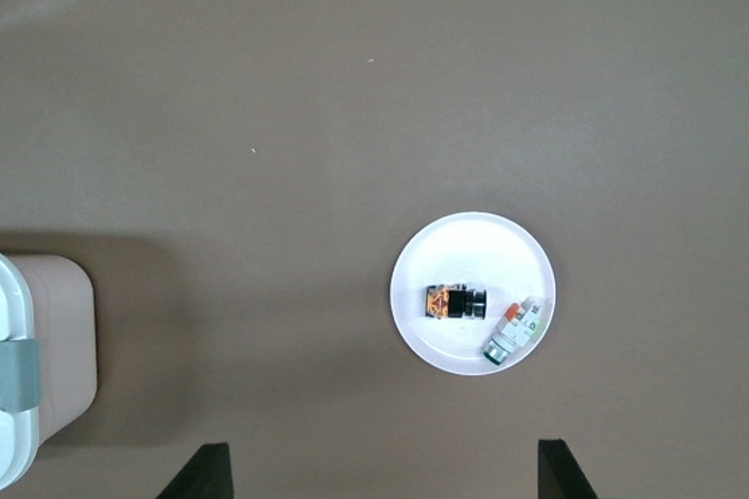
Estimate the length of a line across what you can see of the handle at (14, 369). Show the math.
True span ~ 6.7 cm
Opposite edges: (14, 339), (14, 413)
Apparent span = 413 - 339 = 74 px
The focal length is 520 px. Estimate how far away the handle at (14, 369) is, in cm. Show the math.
Distance from the camera = focal length * true span / apparent span = 520 * 6.7 / 74 = 47.1 cm
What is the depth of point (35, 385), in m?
0.472
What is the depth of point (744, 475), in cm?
60.7
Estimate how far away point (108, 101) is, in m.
0.594
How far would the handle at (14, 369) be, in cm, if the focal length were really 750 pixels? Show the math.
Distance from the camera = focal length * true span / apparent span = 750 * 6.7 / 74 = 67.9 cm
